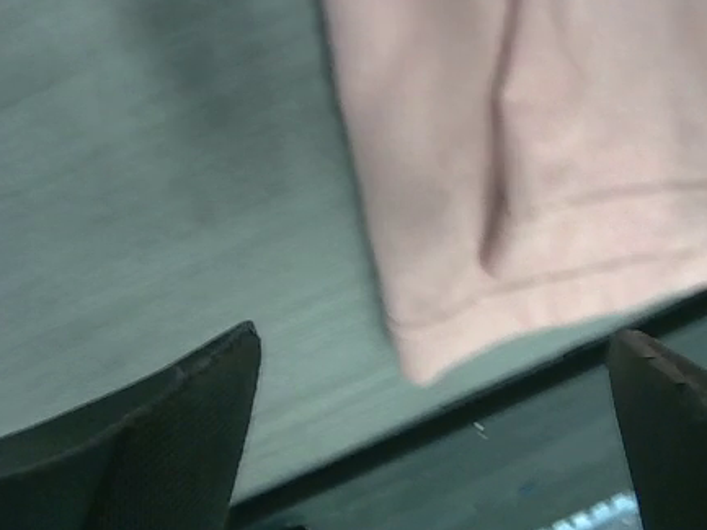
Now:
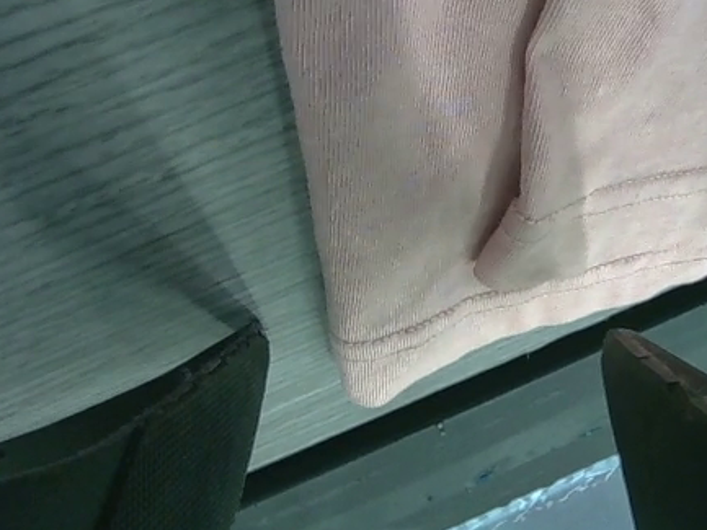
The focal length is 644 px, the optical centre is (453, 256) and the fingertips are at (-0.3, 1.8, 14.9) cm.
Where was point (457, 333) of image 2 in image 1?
[480, 323]
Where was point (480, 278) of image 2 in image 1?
[490, 273]
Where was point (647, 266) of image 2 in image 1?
[630, 271]
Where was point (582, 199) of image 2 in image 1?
[559, 210]
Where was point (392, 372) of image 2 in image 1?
[434, 353]
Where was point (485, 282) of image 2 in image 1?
[494, 276]
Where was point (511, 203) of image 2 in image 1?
[503, 212]
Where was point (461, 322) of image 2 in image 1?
[481, 313]
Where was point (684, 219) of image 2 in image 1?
[650, 229]
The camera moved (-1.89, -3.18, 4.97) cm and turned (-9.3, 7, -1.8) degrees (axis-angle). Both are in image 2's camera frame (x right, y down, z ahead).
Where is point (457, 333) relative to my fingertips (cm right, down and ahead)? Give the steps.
Same point in image 1: (480, 323)
Lens distortion: small
Without the rotation = (480, 323) rotated by (9.3, -7, 1.8) degrees = (401, 218)
Disparity in y = 218 - 333 = -115 px
Pixels from centre = 218 - 256 = -38 px
Depth = (focal length * move down - pixels from centre * move ahead) / disparity = (644 * (-3.18) - (-38) * 4.97) / (-115) = (-2047.92 - (-188.86)) / (-115) = -1859.06 / (-115) = 16.2 cm
Right of the camera = (x - centre x) * depth / focal length = (457 - 453) * 16.2 / 644 = 0.1 cm
Down from the camera = (y - centre y) * depth / focal length = (333 - 256) * 16.2 / 644 = 1.9 cm
Offset = (right, down, depth) - fingertips = (0.1, 1.9, 16.2) - (-0.3, 1.8, 14.9) = (0.4, 0.1, 1.3) cm
Between the fingers? maybe
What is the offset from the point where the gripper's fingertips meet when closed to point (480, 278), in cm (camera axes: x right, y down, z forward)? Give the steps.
Same point in image 1: (490, 273)
Lens distortion: small
Without the rotation = (490, 273) rotated by (9.3, -7, 1.8) degrees = (412, 168)
Disparity in y = 168 - 278 = -110 px
Pixels from centre = 168 - 256 = -88 px
Depth = (focal length * move down - pixels from centre * move ahead) / disparity = (644 * (-3.18) - (-88) * 4.97) / (-110) = (-2047.92 - (-437.36)) / (-110) = -1610.56 / (-110) = 14.6 cm
Right of the camera = (x - centre x) * depth / focal length = (480 - 453) * 14.6 / 644 = 0.6 cm
Down from the camera = (y - centre y) * depth / focal length = (278 - 256) * 14.6 / 644 = 0.5 cm
Offset = (right, down, depth) - fingertips = (0.6, 0.5, 14.6) - (-0.3, 1.8, 14.9) = (0.9, -1.3, -0.3) cm
Between the fingers? maybe
